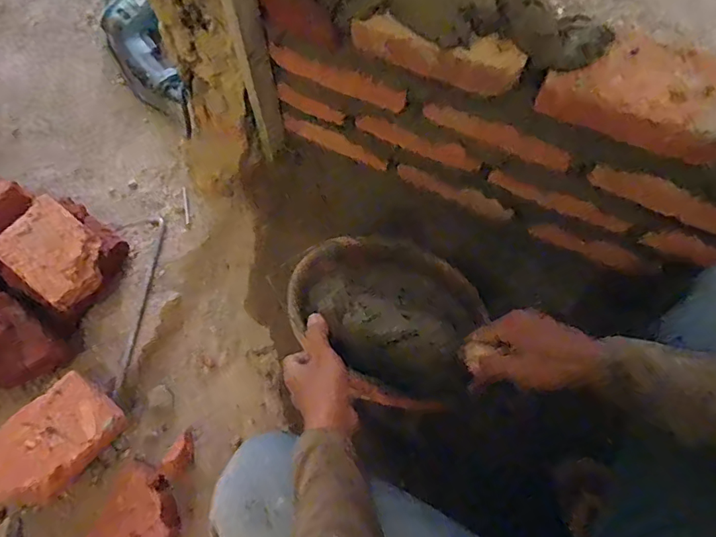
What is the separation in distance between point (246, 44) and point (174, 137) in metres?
0.302

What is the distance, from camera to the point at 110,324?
72.3 cm

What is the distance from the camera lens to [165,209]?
79.5 cm

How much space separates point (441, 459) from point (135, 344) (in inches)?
19.12

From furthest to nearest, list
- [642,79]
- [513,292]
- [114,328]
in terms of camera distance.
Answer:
1. [513,292]
2. [114,328]
3. [642,79]

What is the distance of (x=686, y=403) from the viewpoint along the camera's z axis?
15.66 inches

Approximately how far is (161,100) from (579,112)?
0.659 m

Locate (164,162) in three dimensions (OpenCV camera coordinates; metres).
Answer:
(-0.330, -0.179, 0.839)

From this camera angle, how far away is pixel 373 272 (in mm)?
640

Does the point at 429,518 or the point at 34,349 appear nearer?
the point at 429,518

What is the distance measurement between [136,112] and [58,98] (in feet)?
0.482

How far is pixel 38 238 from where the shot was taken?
2.101 ft

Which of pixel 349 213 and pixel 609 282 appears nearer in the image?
pixel 609 282

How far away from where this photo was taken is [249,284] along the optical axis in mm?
786

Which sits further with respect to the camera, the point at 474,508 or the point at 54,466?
the point at 474,508

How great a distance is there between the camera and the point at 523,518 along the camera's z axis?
2.231 feet

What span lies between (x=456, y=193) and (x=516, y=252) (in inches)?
5.39

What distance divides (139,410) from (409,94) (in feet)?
1.902

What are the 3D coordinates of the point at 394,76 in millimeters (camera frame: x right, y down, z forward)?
(42, -228, 600)

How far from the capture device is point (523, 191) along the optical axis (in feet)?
2.272

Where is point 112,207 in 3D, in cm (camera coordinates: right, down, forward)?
(-40.6, -9.9, 80.8)

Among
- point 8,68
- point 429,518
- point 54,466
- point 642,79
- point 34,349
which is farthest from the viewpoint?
point 8,68

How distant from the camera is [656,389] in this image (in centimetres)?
41.5
